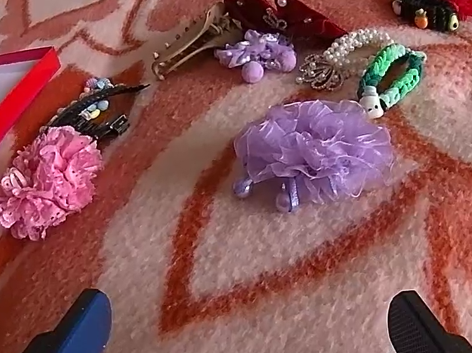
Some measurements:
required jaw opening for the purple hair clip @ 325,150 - 8 cm
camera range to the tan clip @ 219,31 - 34 cm
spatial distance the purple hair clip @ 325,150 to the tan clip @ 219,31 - 22 cm
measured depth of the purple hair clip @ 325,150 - 17 cm
